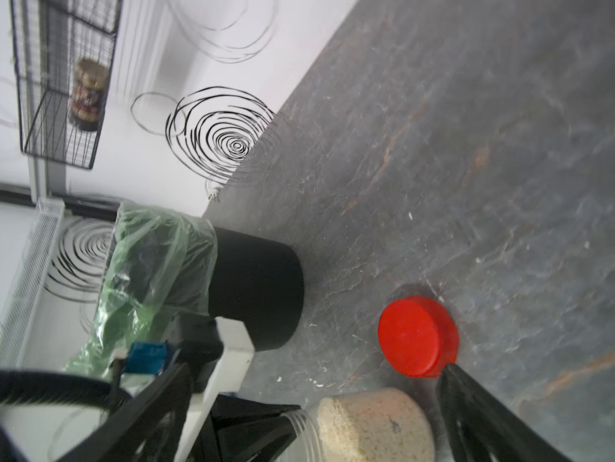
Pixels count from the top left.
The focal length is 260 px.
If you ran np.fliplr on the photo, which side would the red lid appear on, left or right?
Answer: left
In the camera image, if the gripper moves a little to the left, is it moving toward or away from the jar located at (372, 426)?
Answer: away from
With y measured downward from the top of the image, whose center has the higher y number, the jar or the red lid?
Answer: the jar
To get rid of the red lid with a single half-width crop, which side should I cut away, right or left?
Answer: right
